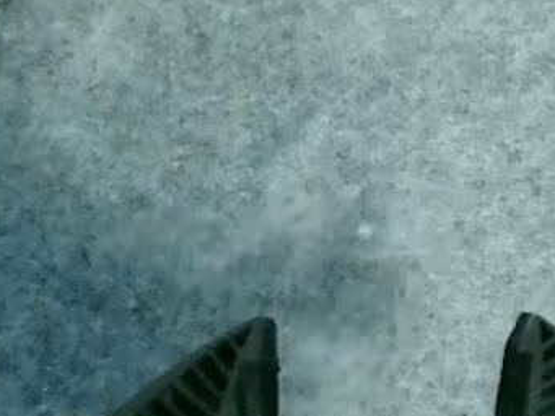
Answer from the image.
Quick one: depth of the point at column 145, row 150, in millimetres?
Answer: 163
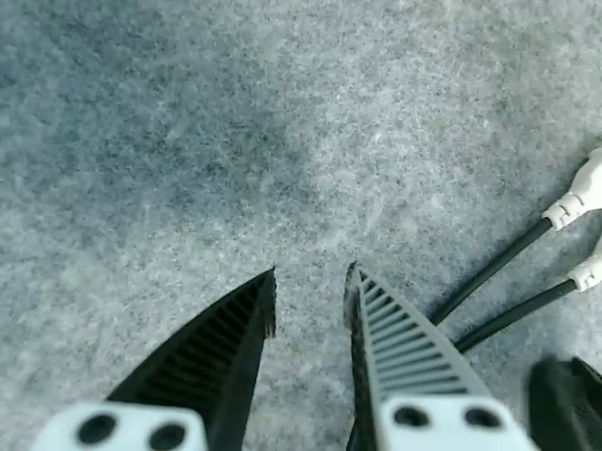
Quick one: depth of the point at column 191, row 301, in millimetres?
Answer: 186
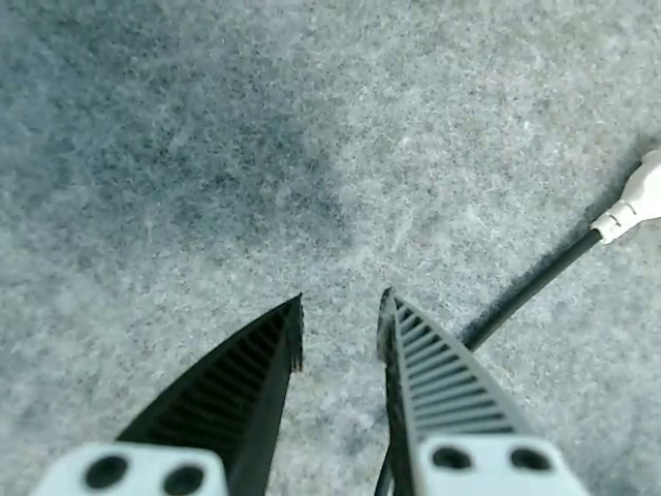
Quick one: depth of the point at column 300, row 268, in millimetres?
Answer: 189
